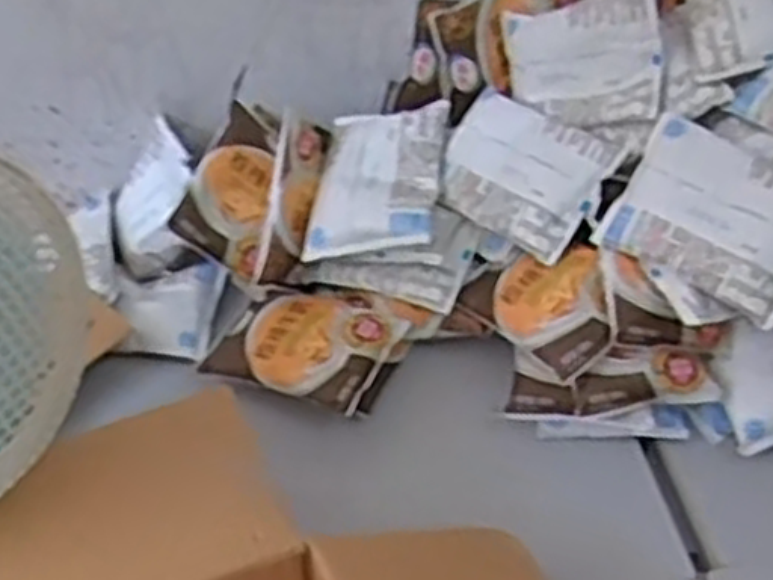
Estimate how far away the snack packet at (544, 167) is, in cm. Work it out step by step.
Opposite edges: (449, 139), (596, 211)
True span ≈ 11.6 cm
Span in pixels = sqrt((596 - 449)^2 + (211 - 139)^2) = 164 px
Focal length ≈ 1130 px
Depth = focal length * true span / span in pixels = 1130 * 11.6 / 164 = 79.9 cm
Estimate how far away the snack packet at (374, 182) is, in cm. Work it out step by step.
Opposite edges: (446, 102), (302, 260)
True span ≈ 15.7 cm
Span in pixels = sqrt((446 - 302)^2 + (260 - 102)^2) = 214 px
Depth = focal length * true span / span in pixels = 1130 * 15.7 / 214 = 82.9 cm
